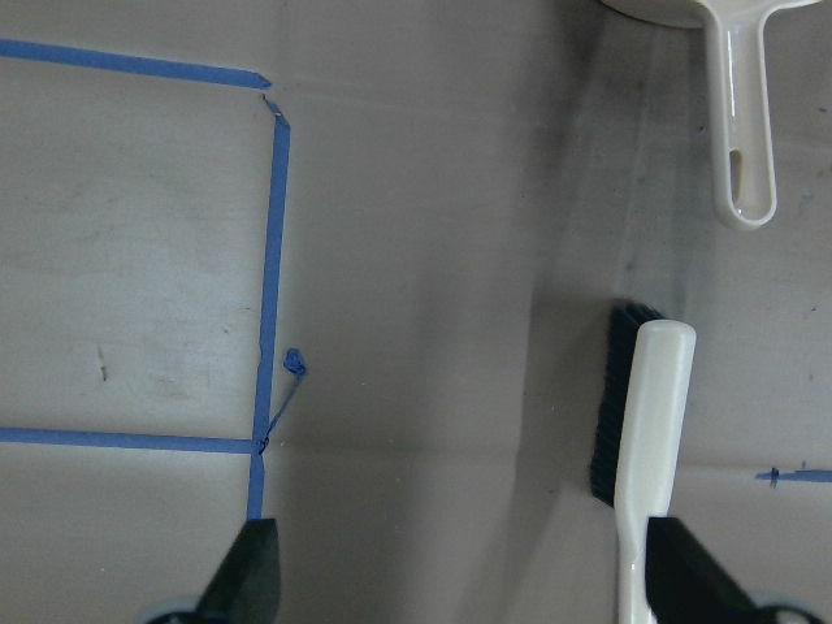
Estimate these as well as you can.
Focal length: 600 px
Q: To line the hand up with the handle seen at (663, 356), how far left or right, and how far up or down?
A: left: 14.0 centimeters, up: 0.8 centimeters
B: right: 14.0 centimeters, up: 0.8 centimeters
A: B
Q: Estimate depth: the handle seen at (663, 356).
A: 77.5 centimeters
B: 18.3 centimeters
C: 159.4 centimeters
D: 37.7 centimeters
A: D
